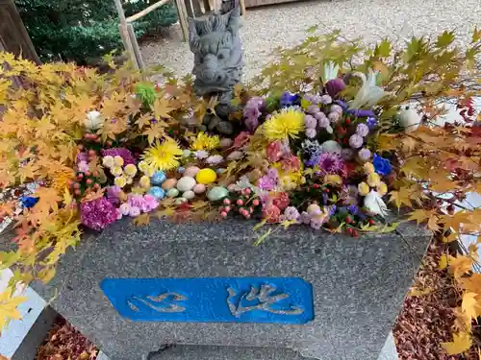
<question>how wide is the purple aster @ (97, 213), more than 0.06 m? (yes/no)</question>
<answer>Yes</answer>
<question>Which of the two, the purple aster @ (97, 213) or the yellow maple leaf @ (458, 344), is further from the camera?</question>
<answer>The purple aster is the farther one.</answer>
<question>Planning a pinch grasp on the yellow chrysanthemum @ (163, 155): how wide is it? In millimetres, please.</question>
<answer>Around 103 mm, I'd say.</answer>
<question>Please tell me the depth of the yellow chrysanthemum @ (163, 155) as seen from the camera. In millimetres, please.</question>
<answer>The yellow chrysanthemum @ (163, 155) sits about 1253 mm away.</answer>
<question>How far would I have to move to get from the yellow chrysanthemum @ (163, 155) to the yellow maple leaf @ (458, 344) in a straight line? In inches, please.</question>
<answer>I'd say 32.4 in.</answer>
